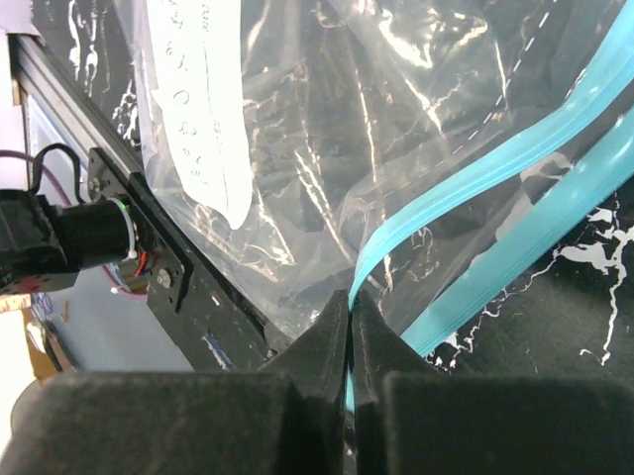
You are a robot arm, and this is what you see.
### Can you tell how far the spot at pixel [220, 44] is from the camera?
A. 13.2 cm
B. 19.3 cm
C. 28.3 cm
C. 28.3 cm

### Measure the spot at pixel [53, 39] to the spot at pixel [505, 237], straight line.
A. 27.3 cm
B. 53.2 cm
B. 53.2 cm

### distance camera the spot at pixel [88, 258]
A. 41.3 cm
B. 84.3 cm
A. 41.3 cm

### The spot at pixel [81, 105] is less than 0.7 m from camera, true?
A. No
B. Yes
B. Yes

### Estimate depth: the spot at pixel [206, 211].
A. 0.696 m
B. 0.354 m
B. 0.354 m

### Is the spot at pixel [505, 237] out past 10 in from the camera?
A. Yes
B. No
B. No

